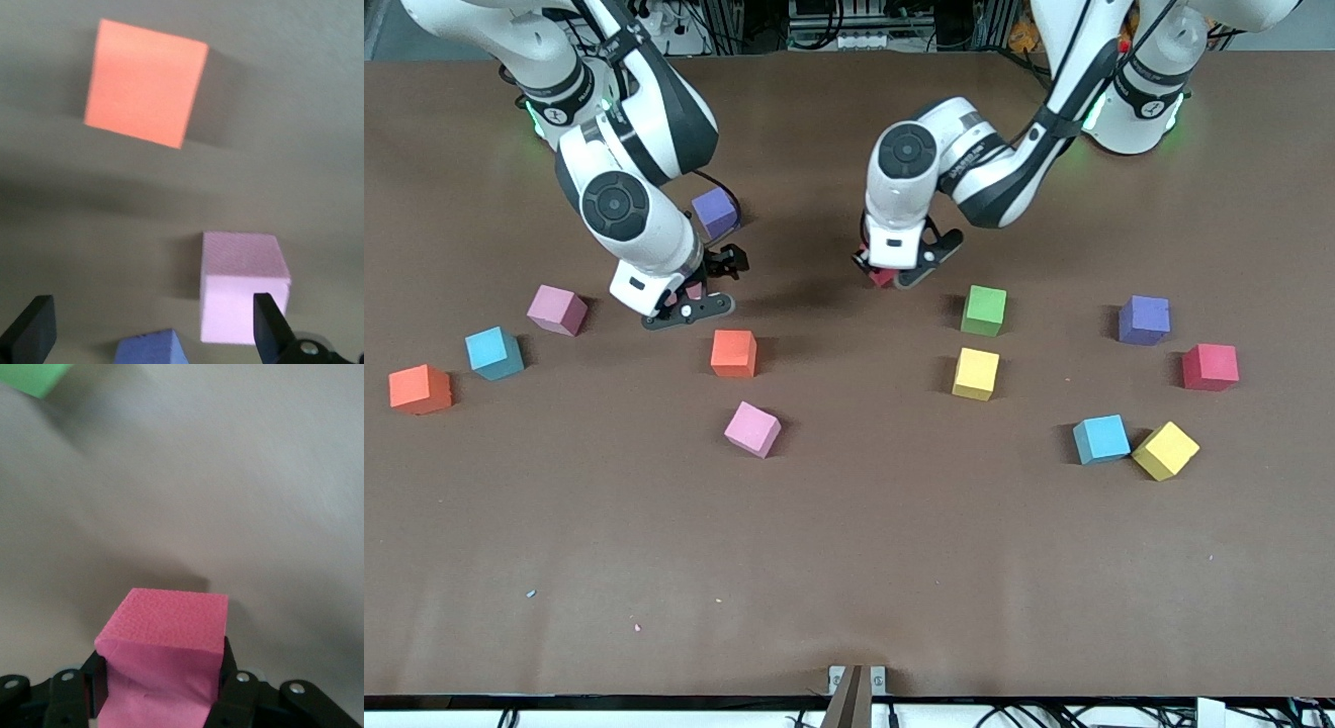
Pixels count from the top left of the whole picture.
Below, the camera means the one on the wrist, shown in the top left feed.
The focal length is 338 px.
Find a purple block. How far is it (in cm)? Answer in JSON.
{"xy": [232, 305], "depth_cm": 24.1}
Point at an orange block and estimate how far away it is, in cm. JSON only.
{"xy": [145, 82], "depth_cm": 19.1}
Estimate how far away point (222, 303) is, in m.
0.241
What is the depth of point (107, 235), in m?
0.296
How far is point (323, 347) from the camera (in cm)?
10.4
